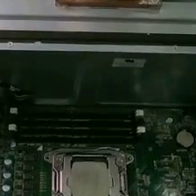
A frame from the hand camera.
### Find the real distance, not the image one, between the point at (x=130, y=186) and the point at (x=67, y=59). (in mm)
About 173 mm

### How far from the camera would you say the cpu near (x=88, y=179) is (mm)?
About 388 mm

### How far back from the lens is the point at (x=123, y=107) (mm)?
About 432 mm

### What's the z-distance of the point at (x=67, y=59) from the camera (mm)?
About 307 mm

